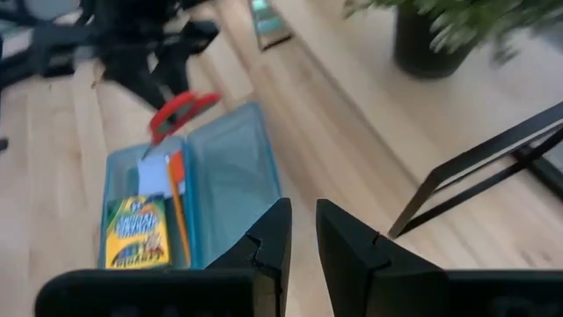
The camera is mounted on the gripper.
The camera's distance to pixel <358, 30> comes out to 32.8 centimetres.
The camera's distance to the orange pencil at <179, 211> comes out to 40.2 centimetres.
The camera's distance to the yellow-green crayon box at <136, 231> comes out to 36.8 centimetres.
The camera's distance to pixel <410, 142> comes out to 25.2 centimetres.
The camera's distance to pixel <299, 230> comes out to 38.0 centimetres.
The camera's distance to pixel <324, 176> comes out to 41.1 centimetres.
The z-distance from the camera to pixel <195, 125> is 48.6 centimetres.
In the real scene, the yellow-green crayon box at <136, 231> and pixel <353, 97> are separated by 31.0 centimetres, point to point.
